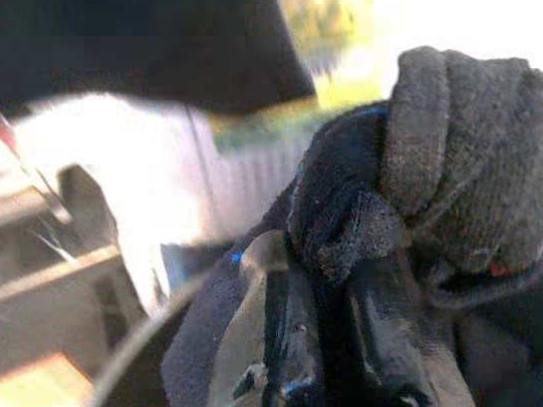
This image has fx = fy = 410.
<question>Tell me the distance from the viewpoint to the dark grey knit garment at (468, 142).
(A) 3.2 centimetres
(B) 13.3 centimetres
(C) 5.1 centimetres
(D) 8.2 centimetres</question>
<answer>(D) 8.2 centimetres</answer>
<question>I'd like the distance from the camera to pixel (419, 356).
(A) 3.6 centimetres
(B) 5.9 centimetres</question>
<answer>(B) 5.9 centimetres</answer>
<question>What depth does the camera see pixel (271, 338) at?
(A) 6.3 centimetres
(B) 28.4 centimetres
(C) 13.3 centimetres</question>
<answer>(A) 6.3 centimetres</answer>
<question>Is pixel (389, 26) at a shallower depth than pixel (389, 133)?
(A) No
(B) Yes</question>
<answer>(A) No</answer>
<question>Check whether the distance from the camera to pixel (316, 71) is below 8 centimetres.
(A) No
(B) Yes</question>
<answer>(A) No</answer>
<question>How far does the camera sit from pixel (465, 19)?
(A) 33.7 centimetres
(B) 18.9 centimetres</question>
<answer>(B) 18.9 centimetres</answer>
